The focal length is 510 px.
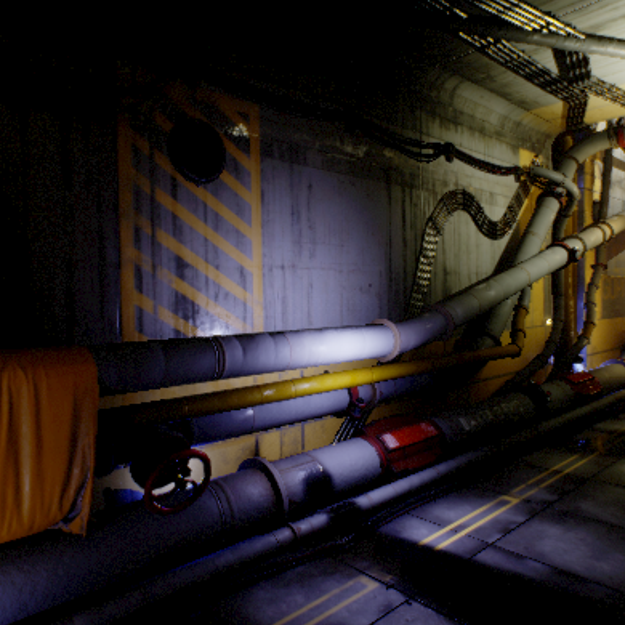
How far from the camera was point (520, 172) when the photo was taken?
1254 cm

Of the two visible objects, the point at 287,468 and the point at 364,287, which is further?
the point at 364,287

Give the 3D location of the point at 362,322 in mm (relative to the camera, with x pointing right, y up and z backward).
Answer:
(871, -178, -8869)

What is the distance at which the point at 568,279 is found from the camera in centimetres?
1428

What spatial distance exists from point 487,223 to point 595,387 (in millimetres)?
4977

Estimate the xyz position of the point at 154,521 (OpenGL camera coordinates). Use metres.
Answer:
(-1.55, -2.05, -5.04)

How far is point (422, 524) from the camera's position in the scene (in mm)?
6423

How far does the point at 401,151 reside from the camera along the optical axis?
9.56m

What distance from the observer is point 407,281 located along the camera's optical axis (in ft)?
31.9

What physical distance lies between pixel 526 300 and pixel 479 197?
253 cm

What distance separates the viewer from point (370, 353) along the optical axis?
722 centimetres

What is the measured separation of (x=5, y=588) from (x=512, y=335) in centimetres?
987

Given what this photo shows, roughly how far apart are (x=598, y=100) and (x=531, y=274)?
4.58m

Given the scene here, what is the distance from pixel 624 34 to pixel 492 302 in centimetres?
494

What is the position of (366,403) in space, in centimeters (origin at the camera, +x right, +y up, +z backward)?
(82, -139, -790)

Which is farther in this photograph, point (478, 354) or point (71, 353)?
point (478, 354)

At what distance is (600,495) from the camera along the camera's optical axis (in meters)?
7.26

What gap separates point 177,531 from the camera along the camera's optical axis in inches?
201

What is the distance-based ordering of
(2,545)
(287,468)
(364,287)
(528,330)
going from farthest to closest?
(528,330), (364,287), (287,468), (2,545)

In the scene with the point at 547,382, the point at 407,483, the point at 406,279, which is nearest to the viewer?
the point at 407,483

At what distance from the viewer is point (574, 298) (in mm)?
15378

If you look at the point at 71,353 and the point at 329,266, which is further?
the point at 329,266

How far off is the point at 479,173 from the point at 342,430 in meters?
6.73
